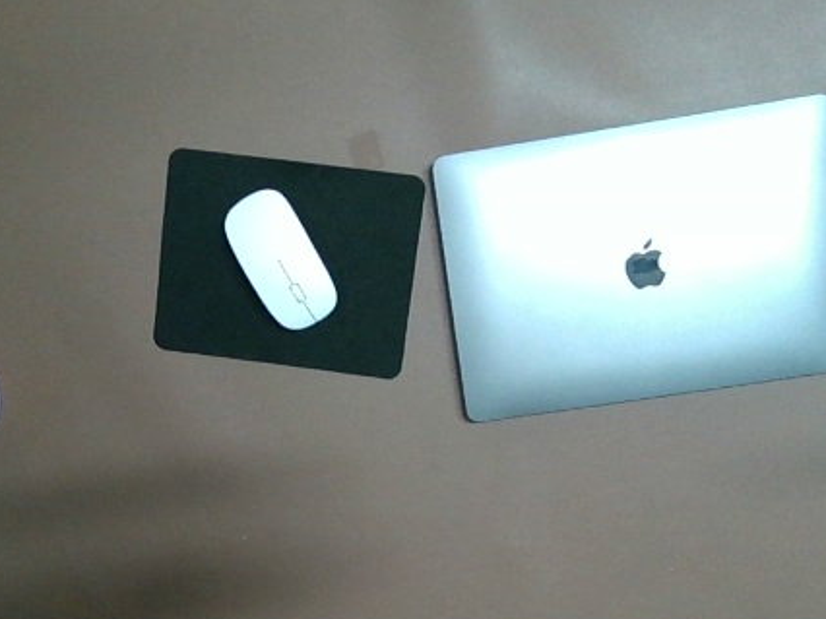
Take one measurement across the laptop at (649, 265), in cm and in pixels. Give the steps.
Physical span: about 21.0 cm
Edge pixels: (629, 126), (668, 395)
Apparent span = sqrt((668 - 629)^2 + (395 - 126)^2) = 272 px
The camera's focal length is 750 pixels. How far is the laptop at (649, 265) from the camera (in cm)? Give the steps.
Distance = focal length * physical span / apparent span = 750 * 21.0 / 272 = 57.9 cm
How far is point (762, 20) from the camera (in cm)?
55.8
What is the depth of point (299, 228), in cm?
58.7
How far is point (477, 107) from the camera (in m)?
0.580
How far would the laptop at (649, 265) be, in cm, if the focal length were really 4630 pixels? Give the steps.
Distance = focal length * physical span / apparent span = 4630 * 21.0 / 272 = 357.5 cm
